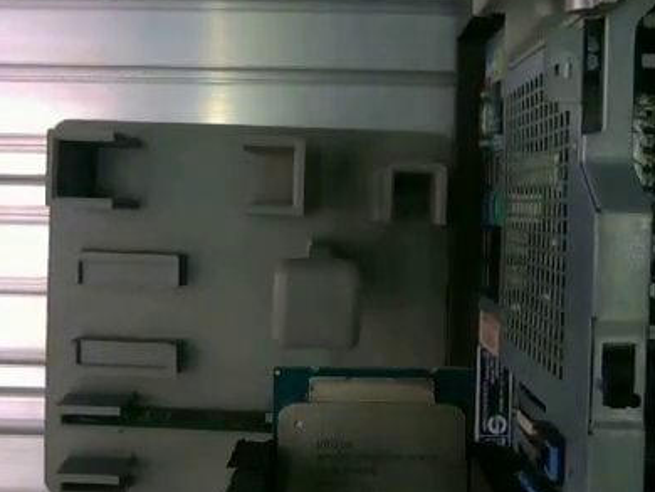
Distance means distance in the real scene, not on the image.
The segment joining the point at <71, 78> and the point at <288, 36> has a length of 12.2 cm.
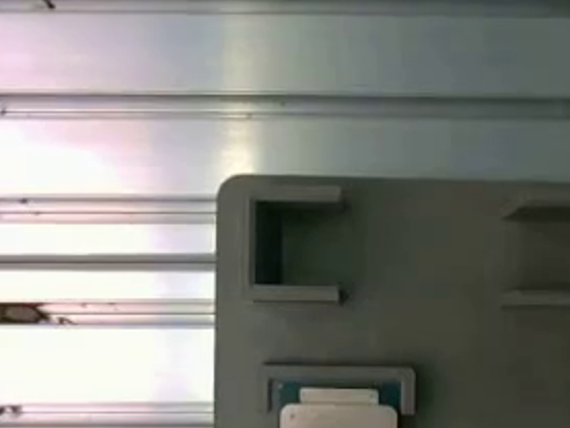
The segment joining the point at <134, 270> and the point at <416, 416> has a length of 12.1 cm.
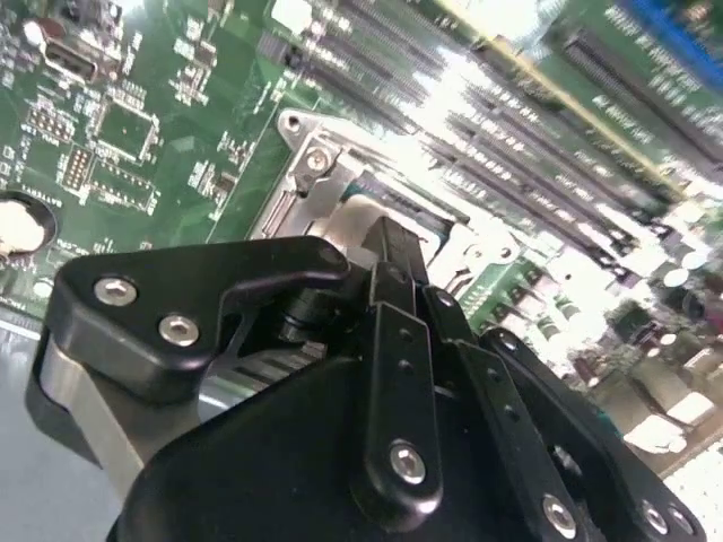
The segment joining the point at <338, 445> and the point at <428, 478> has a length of 1.5 cm.
